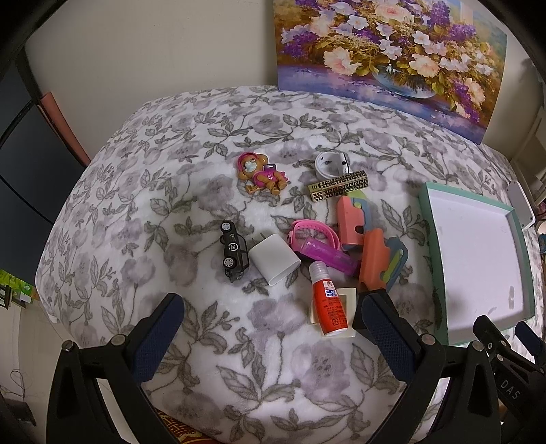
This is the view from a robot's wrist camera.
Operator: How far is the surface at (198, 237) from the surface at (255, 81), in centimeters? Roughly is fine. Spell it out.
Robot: Forty-eight centimetres.
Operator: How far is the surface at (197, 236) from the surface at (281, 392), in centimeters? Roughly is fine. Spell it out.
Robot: Twenty-two centimetres.
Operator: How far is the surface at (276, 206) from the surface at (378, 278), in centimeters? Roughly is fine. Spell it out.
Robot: Sixteen centimetres.
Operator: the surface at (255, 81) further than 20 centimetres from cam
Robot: Yes.
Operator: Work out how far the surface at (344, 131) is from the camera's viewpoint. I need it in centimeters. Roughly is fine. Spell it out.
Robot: Thirty-two centimetres.
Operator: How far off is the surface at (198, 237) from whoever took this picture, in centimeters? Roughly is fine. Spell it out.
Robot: Twenty-seven centimetres.
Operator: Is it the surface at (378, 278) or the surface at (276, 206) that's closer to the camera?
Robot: The surface at (378, 278).
